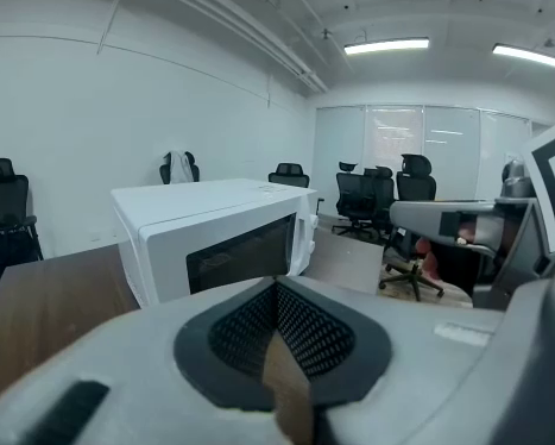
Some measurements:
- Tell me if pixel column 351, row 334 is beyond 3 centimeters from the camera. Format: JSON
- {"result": true}
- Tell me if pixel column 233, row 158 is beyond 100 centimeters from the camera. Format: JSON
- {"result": true}
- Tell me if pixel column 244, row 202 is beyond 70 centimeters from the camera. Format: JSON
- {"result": false}
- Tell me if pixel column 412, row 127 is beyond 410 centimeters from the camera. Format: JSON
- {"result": false}
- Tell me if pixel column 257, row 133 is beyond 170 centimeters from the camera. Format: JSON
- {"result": true}
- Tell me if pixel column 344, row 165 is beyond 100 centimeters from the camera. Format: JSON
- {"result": true}
